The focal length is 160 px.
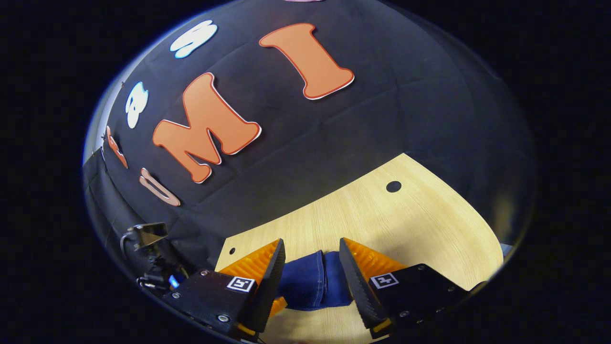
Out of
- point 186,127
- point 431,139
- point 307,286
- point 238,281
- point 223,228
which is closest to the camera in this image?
point 238,281

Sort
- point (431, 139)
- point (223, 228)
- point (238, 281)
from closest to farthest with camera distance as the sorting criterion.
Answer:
point (238, 281)
point (431, 139)
point (223, 228)

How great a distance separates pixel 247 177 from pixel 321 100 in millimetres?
389

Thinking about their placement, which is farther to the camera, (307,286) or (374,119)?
(374,119)

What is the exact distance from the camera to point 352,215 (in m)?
0.49

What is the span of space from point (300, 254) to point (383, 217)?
0.30m

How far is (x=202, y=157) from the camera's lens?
440 millimetres

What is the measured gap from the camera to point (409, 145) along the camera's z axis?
0.54 metres

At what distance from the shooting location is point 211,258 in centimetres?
78.5

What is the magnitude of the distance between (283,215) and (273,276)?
2.123 ft

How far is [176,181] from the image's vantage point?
1.602 ft

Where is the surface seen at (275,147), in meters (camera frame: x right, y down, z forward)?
(-0.097, -0.101, 0.464)

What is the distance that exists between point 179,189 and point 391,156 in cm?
95.5

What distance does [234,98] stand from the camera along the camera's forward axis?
13.43 inches

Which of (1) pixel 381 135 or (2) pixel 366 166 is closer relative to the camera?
(1) pixel 381 135

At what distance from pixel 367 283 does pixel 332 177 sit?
1.747ft

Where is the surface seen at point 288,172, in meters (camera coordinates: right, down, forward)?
(-0.066, -0.015, 0.538)

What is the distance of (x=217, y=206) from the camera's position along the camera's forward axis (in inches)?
24.15

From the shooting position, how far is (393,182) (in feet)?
1.60

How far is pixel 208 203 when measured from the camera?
0.59 meters

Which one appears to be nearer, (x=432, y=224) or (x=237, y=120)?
(x=432, y=224)

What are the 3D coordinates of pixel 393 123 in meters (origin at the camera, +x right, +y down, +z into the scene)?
(0.318, -0.215, 0.464)

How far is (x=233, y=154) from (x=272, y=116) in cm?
18.8
